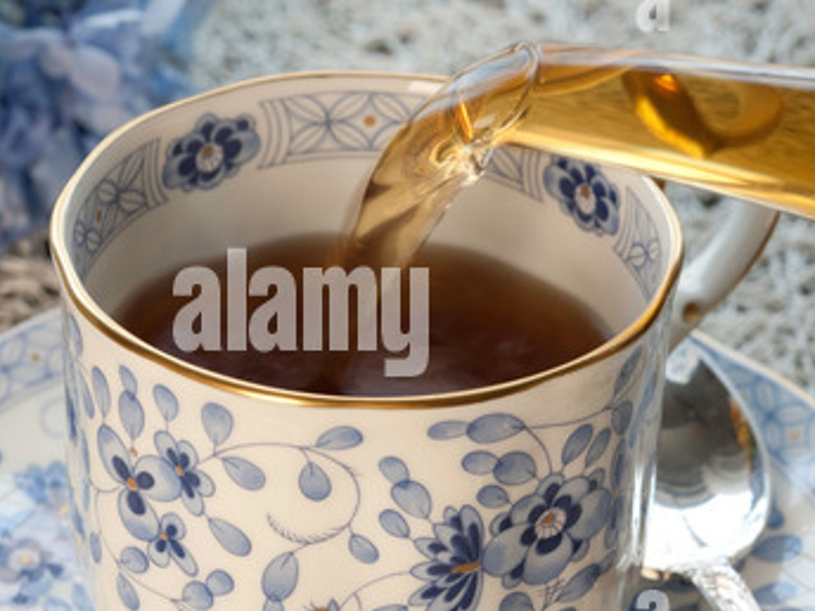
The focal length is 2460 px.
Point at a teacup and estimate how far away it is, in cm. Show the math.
Position in the image: (351, 472)
Endpoints: (53, 254), (636, 552)
Apparent span = √((636 - 53)² + (552 - 254)²) = 655 px
Actual span ≈ 8.2 cm
Depth = focal length · actual span / apparent span = 2460 · 8.2 / 655 = 30.8 cm
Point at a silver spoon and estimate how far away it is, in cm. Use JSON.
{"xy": [711, 503], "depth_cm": 36.2}
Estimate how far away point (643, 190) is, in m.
0.330
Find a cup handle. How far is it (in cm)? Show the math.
Position in the image: (721, 266)
Endpoints: (669, 346), (764, 207)
Apparent span = √((764 - 669)² + (346 - 207)²) = 168 px
Actual span ≈ 2.5 cm
Depth = focal length · actual span / apparent span = 2460 · 2.5 / 168 = 36.6 cm
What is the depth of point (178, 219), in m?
0.358
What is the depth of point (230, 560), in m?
0.305
